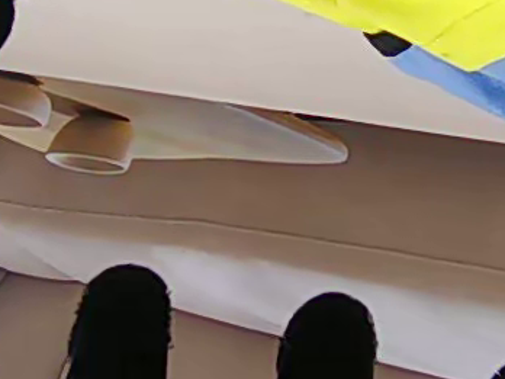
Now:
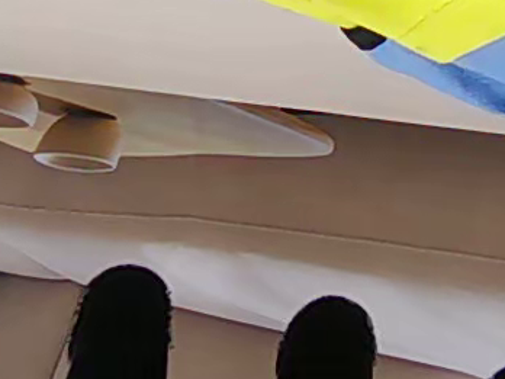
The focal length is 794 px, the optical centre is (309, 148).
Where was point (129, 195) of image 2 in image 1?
[139, 197]
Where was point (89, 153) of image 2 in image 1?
[101, 154]
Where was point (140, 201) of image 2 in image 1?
[149, 203]
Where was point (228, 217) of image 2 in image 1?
[239, 221]
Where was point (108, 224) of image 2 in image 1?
[116, 225]
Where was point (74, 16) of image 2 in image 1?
[91, 15]
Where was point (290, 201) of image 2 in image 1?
[302, 207]
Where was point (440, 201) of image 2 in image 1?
[454, 211]
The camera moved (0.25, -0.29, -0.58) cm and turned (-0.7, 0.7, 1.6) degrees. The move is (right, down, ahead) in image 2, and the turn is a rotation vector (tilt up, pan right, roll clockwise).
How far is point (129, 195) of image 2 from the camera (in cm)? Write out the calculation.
Same point in image 1: (139, 197)
Lens distortion: small
Without the rotation = (139, 197) rotated by (0.7, -0.7, -1.6) degrees = (130, 192)
Shift in y = 192 - 195 = -3 px, too small to triangulate
Depth by eye ≈ 71.4 cm
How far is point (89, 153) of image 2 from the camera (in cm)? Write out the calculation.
Same point in image 1: (101, 154)
Lens distortion: small
Without the rotation = (101, 154) rotated by (0.7, -0.7, -1.6) degrees = (91, 150)
Shift in y = 150 - 153 = -3 px, too small to triangulate
Depth by eye ≈ 75.0 cm
